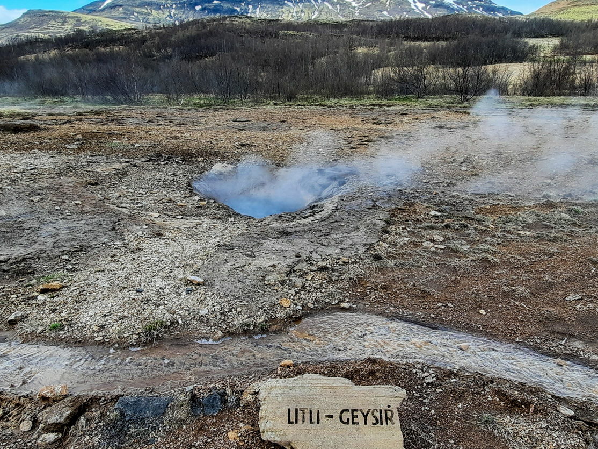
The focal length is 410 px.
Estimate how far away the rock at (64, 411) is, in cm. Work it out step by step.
Edges: (40, 426), (85, 401)
Physical span ≈ 33.5 cm
Apparent span = √((85 - 40)² + (426 - 401)²) = 51 px
Distance from the camera = focal length · physical span / apparent span = 410 · 33.5 / 51 = 269.3 cm
